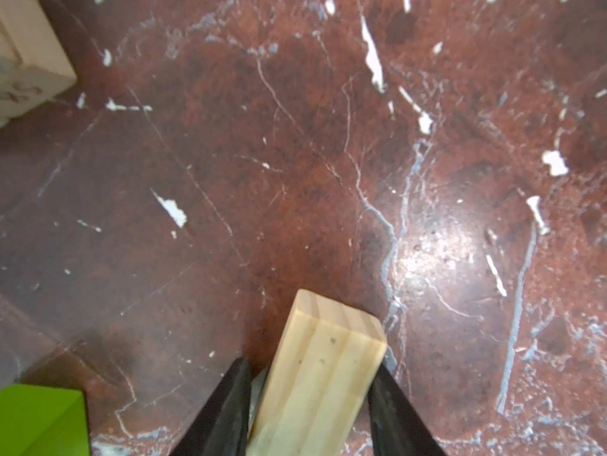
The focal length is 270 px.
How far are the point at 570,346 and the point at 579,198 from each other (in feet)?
0.159

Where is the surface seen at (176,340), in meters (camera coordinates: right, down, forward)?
(-0.045, 0.038, 0.099)

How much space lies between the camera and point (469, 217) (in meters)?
0.084

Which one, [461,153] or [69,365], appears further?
[69,365]

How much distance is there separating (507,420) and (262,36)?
147 millimetres

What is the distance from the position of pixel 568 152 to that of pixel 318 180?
0.245ft

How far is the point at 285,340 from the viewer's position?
0.080 meters

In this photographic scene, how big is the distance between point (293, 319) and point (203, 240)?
3.8 centimetres

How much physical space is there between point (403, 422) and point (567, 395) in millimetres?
77

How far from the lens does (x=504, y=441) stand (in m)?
0.101

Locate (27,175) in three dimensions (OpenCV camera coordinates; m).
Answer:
(-0.088, -0.016, 0.089)

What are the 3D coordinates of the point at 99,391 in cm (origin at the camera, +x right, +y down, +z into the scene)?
(-7.7, 5.8, 10.6)

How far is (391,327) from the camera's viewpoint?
0.306 ft

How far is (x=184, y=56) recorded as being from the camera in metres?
0.078

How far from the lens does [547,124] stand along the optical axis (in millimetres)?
76

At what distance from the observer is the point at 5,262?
0.316ft

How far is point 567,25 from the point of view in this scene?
70mm

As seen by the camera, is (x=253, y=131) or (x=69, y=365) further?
(x=69, y=365)

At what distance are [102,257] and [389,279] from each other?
0.316 ft

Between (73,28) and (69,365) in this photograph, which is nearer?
(73,28)

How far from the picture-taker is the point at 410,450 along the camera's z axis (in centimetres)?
5.9
